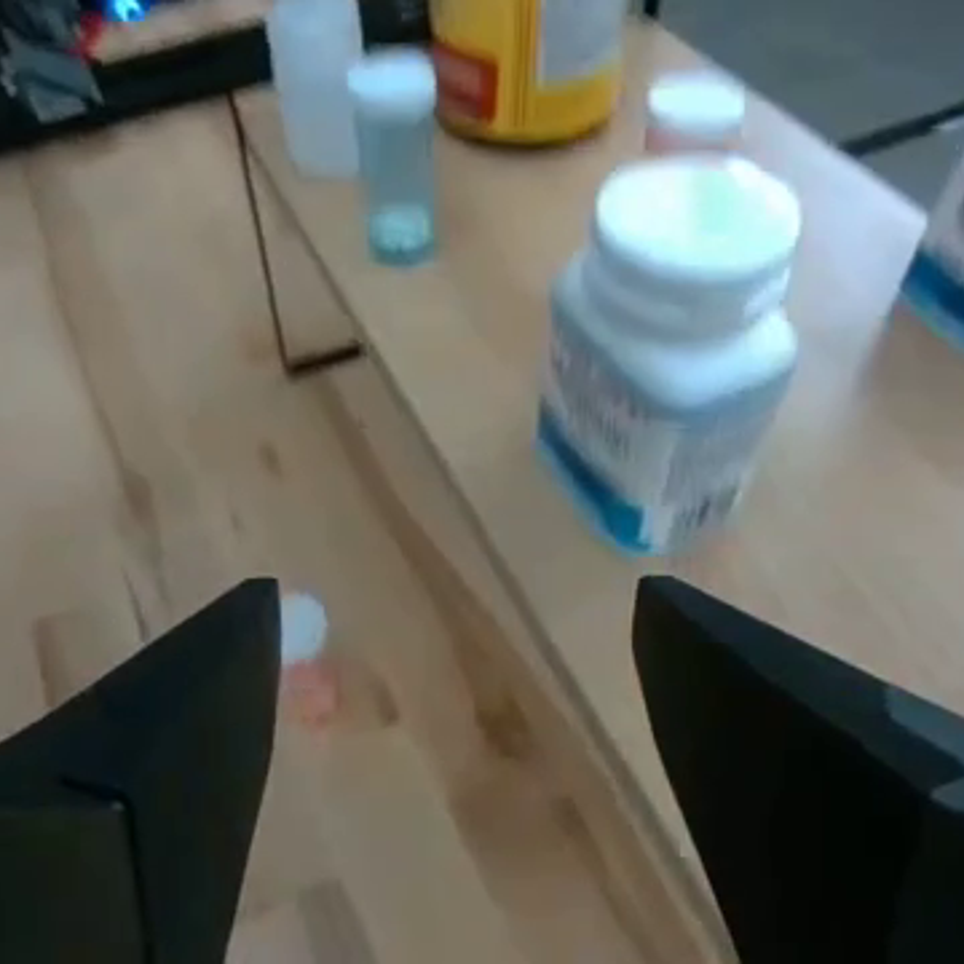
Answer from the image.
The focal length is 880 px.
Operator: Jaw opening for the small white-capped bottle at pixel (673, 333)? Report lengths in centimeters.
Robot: Somewhere near 4.9 cm.
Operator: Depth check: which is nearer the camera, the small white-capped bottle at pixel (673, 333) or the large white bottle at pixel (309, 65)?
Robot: The small white-capped bottle is the nearer one.
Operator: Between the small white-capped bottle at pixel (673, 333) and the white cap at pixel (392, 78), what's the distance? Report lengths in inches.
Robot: Roughly 5.3 in.
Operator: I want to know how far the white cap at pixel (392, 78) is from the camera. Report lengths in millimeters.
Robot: I'd estimate 253 mm.
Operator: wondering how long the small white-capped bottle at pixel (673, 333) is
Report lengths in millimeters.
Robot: Roughly 90 mm at its longest.
